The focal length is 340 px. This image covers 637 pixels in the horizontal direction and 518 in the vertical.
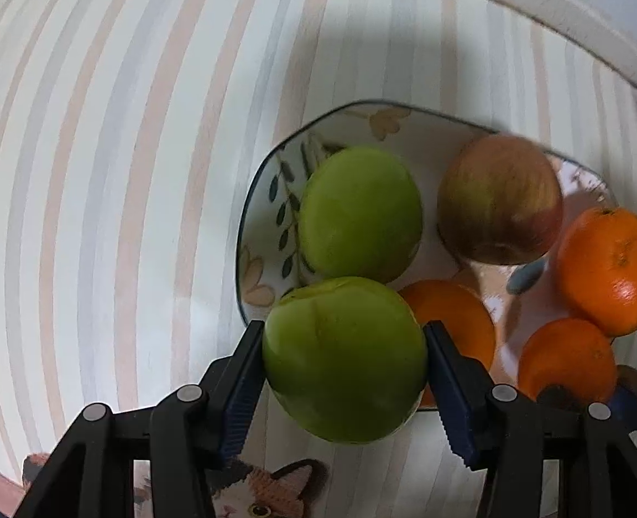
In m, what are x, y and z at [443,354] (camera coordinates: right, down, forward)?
(0.036, 0.028, 0.091)

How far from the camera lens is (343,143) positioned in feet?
0.537

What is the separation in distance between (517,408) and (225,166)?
171 mm

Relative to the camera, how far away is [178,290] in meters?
0.176

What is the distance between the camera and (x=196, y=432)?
66 millimetres

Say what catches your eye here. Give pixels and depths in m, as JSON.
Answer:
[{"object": "calico cat motif", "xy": [259, 510], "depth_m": 0.189}, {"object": "plate", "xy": [264, 216], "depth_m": 0.157}, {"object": "green apple", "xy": [344, 360], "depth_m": 0.085}, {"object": "red apple", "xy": [499, 200], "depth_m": 0.126}]

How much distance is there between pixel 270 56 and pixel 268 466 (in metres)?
0.252

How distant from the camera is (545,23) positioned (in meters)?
0.191

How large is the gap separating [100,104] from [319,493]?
0.288m

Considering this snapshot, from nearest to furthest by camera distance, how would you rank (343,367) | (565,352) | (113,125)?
(343,367) < (565,352) < (113,125)

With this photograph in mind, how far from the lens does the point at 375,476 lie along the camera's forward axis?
0.196 m

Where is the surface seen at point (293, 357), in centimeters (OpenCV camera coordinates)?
(-0.7, 2.7, 8.9)

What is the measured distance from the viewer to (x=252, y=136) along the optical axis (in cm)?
17.6

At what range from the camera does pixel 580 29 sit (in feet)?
0.584

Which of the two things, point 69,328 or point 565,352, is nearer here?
point 565,352

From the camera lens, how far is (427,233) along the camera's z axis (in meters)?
0.182

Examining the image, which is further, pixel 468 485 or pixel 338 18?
pixel 468 485

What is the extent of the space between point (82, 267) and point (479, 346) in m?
0.219
